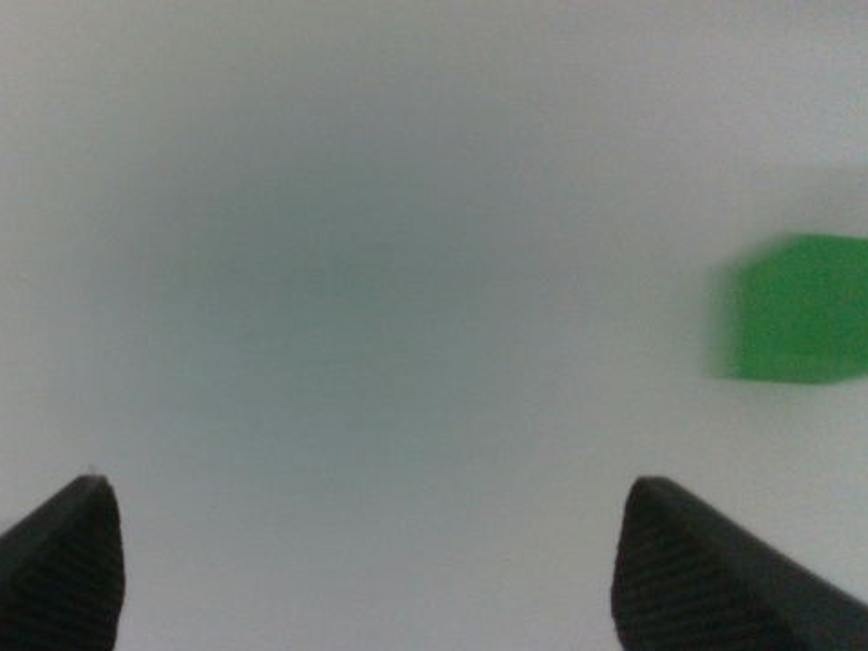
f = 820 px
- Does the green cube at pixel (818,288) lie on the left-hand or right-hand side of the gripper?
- right
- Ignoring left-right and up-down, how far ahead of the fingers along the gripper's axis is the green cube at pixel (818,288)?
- approx. 19.9 centimeters
